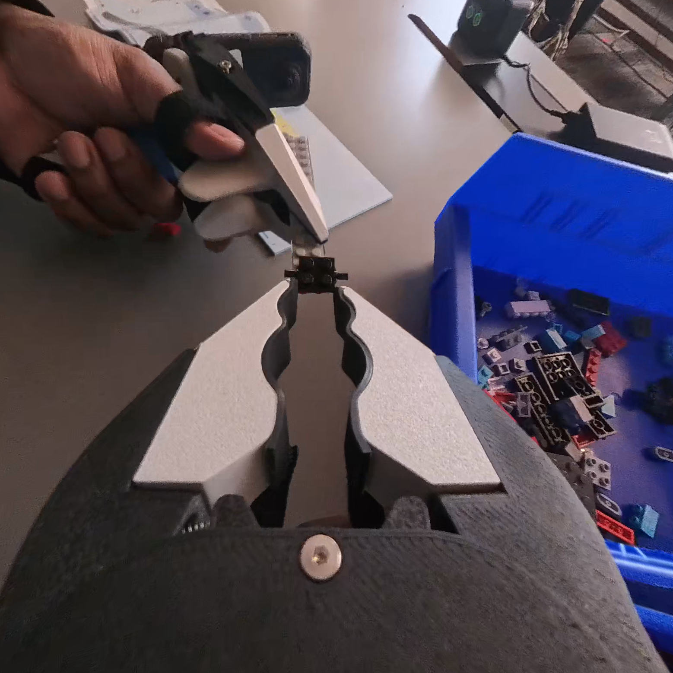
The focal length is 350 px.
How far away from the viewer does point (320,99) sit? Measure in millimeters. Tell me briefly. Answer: The distance from the camera to point (320,99) is 342 millimeters.
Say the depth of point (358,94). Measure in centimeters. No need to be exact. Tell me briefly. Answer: The z-distance from the camera to point (358,94) is 36 centimeters.
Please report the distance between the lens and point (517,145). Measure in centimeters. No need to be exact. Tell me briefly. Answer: Seen from the camera, point (517,145) lies at a depth of 21 centimeters.
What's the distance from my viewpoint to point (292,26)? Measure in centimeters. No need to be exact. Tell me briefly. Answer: Point (292,26) sits 39 centimeters from the camera.
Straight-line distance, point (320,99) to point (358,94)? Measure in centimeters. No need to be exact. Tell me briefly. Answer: The vector from point (320,99) to point (358,94) has a length of 5 centimeters.
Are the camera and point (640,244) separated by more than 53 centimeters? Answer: no
